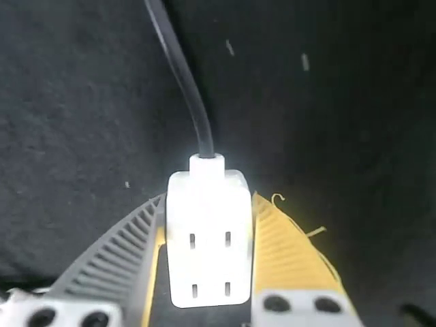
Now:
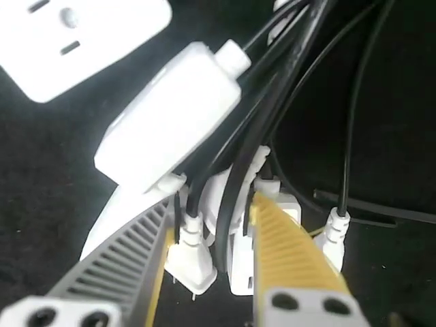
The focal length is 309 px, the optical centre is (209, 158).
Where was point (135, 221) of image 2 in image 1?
on the gripper
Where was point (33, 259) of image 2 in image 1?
out of view
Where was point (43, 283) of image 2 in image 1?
out of view
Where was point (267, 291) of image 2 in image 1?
on the gripper
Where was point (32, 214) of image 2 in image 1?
out of view
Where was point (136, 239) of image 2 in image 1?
on the gripper
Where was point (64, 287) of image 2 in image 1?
on the gripper
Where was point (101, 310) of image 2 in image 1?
on the gripper
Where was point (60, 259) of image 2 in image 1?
out of view
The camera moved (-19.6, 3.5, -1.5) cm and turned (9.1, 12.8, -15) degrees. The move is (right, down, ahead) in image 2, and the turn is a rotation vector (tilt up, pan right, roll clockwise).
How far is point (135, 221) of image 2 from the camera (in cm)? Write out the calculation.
Match in image 1: it moves with the camera, so can't triangulate
Depth by eye ≈ 10.7 cm
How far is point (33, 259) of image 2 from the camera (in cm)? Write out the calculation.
Match in image 1: out of view, so can't triangulate
Depth by eye ≈ 15.4 cm
